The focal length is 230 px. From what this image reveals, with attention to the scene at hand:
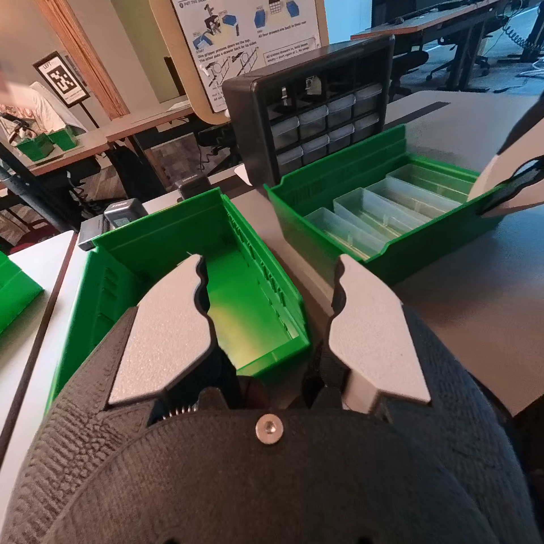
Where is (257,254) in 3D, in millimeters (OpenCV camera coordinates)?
(-17, -21, 279)

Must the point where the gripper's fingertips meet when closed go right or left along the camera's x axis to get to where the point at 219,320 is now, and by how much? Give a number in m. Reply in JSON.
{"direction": "left", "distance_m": 0.073}

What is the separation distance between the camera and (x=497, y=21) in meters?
2.436

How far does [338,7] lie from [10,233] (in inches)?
224.39

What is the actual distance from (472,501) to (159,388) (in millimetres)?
71

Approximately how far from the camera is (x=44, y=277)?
1.596ft

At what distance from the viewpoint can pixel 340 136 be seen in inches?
17.15

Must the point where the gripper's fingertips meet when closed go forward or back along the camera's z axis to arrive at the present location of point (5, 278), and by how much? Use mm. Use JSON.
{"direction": "forward", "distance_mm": 251}

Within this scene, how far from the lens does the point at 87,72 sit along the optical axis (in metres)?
1.865

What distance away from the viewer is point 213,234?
1.355 ft

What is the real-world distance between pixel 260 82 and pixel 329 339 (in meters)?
0.388

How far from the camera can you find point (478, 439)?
0.051 meters

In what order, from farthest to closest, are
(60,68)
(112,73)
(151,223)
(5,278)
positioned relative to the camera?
(112,73) → (60,68) → (5,278) → (151,223)

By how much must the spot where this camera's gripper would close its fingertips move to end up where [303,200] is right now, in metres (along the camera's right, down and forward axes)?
(0.053, -0.111, 0.240)

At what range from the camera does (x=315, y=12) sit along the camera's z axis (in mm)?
481

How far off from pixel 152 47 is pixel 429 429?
7113mm

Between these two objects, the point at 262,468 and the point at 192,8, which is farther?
the point at 192,8

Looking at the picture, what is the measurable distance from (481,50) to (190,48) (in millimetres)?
4680

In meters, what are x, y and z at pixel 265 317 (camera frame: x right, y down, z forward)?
(-0.008, 0.061, 0.304)

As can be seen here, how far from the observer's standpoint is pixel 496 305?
0.254 meters

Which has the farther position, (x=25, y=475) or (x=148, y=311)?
(x=148, y=311)

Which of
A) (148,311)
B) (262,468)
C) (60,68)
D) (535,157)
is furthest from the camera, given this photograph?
(60,68)

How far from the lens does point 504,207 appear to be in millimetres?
243

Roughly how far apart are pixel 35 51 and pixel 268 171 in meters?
6.741

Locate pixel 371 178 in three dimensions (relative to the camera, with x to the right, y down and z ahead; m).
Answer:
(0.180, -0.169, 0.411)

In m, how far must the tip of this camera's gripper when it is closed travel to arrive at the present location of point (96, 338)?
0.228

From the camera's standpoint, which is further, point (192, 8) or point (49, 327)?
point (192, 8)
